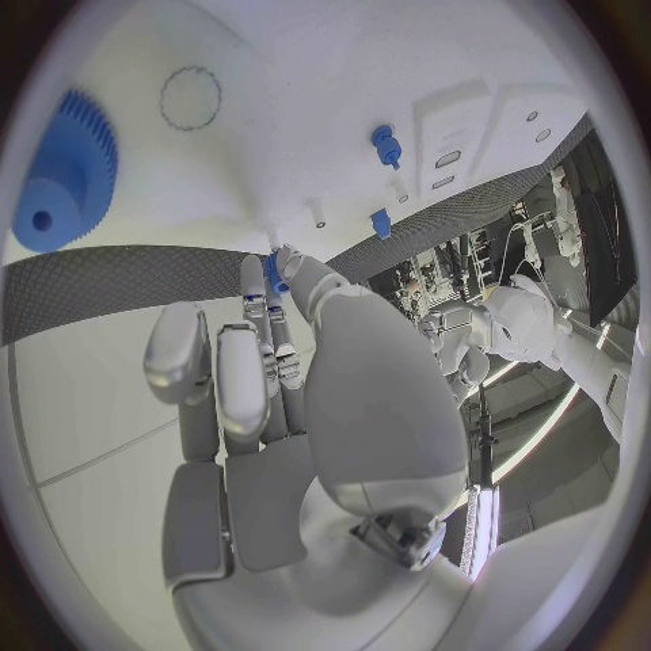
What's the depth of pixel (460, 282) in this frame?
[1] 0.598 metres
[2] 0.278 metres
1
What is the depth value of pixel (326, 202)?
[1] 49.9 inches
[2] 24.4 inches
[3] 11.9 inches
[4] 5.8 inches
4
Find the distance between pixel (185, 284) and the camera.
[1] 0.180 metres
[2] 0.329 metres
1
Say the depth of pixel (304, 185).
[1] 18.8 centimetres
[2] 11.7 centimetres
2
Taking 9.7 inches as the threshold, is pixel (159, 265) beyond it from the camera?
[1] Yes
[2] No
2
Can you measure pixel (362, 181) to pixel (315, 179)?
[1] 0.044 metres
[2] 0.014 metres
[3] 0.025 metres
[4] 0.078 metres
1
